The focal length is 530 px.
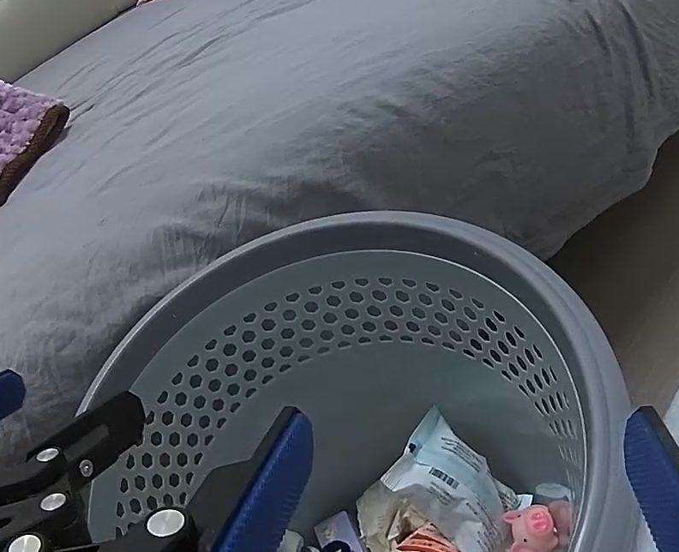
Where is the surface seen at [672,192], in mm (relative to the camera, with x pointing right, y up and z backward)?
(619, 167, -843)

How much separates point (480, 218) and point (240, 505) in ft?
1.373

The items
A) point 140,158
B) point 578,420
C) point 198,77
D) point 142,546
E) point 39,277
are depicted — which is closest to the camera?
point 142,546

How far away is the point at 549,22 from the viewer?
44.7 centimetres

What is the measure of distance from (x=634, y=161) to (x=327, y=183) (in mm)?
431

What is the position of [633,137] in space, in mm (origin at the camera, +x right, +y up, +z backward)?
(350, 176, -557)

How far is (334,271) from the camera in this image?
0.985 feet

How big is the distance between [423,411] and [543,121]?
30.3 cm

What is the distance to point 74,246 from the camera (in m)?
0.371

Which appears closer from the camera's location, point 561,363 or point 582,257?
point 561,363

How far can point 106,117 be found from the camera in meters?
0.599

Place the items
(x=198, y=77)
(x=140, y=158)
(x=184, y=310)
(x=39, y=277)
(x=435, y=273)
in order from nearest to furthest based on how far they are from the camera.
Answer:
1. (x=435, y=273)
2. (x=184, y=310)
3. (x=39, y=277)
4. (x=140, y=158)
5. (x=198, y=77)

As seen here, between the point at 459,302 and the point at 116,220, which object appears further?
the point at 116,220

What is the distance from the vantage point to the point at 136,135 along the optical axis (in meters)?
0.484

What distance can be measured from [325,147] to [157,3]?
5.219ft

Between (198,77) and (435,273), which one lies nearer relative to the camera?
(435,273)

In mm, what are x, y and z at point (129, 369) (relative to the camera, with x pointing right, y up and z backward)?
(-121, -50, -278)

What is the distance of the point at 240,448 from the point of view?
33.5 cm

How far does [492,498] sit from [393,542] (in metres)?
0.102

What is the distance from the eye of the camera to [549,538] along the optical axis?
0.292 meters

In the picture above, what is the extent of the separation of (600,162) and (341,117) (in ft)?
1.071

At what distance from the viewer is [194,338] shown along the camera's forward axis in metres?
0.303

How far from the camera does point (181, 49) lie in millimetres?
730
